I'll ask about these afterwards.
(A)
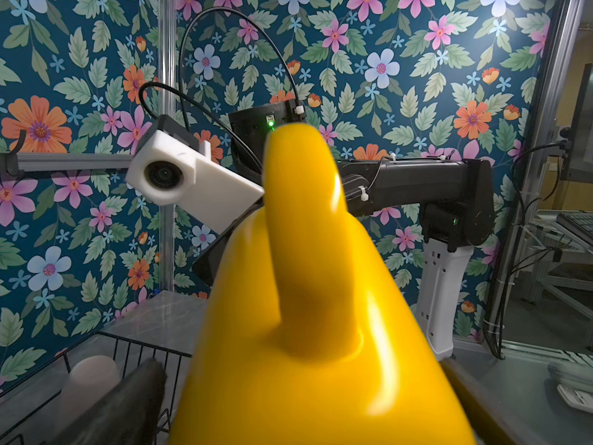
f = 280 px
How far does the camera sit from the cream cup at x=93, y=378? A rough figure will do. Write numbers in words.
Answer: Forty centimetres
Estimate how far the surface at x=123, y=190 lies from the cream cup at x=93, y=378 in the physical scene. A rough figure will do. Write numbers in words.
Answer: Forty-eight centimetres
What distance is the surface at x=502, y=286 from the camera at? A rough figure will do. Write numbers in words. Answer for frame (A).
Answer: Seventy-three centimetres
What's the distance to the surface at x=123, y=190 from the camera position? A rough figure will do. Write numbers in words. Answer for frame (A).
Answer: Seventy-five centimetres
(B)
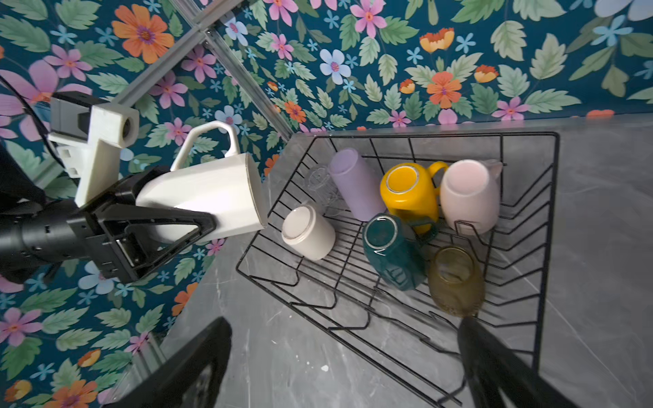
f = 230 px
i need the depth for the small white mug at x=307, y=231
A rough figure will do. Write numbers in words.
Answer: Forty-two centimetres
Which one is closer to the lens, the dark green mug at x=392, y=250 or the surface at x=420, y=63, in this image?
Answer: The dark green mug at x=392, y=250
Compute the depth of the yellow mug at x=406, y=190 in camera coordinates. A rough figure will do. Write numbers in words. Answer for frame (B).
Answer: Thirty-four centimetres
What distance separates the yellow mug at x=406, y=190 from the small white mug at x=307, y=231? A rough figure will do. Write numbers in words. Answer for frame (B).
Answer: Nineteen centimetres
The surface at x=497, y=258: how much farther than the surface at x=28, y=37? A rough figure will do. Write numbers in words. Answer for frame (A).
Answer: Twenty-six centimetres
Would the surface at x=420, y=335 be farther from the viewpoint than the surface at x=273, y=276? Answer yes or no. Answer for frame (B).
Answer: No
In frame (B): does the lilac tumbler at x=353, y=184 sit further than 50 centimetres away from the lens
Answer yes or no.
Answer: No
